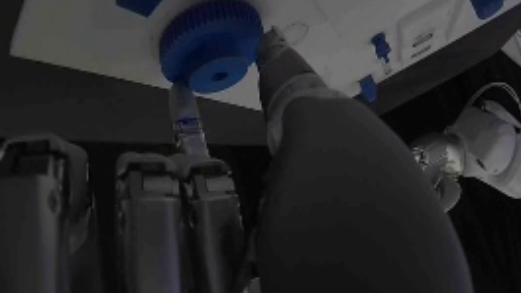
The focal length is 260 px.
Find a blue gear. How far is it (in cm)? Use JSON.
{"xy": [213, 44], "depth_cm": 12.6}
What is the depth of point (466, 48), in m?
0.38
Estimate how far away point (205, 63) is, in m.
0.13
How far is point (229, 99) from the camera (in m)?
0.24
